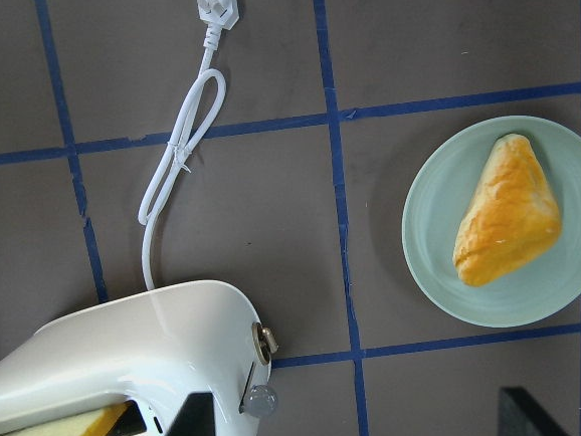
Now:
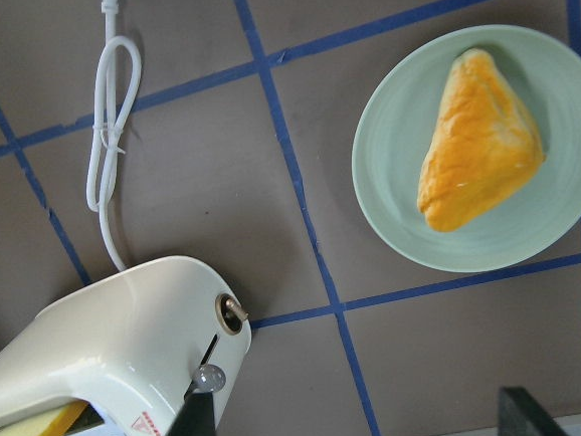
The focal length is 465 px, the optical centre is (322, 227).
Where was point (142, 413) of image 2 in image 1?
hidden
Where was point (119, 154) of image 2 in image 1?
[180, 173]
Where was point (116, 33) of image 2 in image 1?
[210, 66]
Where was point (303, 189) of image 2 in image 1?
[346, 233]
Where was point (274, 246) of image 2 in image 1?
[308, 285]
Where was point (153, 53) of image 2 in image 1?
[238, 90]
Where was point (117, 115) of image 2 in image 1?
[190, 137]
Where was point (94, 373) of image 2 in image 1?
[155, 371]
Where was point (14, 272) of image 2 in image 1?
[23, 281]
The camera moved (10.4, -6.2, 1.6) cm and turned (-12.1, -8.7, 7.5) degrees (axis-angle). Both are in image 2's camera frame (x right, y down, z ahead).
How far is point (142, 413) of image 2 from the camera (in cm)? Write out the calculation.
Match in image 1: hidden, so can't triangulate
Estimated depth ≈ 32.5 cm
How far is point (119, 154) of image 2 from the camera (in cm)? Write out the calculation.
Match in image 1: (180, 173)
Lens distortion: small
With the camera's turn undone = (180, 173) rotated by (12.1, 8.7, -7.5) degrees = (238, 88)
Shift in x = 238 − 119 = 119 px
Pixels from centre = 238 − 322 = -84 px
Depth = (focal length × move right − pixels from centre × move ahead) ÷ shift = (465 × 10.4 − (-84) × 1.6) ÷ 119 = (4836 − (-134.4)) ÷ 119 = 4970.4 ÷ 119 = 41.8 cm
